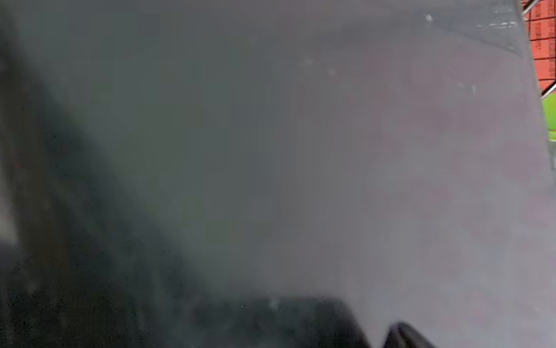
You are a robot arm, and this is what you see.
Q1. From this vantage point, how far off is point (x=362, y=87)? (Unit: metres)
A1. approximately 0.115 metres

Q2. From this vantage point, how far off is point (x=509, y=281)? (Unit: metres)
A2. approximately 0.157 metres

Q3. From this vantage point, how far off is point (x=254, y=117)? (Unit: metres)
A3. approximately 0.092 metres

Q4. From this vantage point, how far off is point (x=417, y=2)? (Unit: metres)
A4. approximately 0.130 metres

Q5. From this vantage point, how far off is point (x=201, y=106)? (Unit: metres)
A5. approximately 0.082 metres

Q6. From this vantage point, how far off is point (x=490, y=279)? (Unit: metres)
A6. approximately 0.150 metres

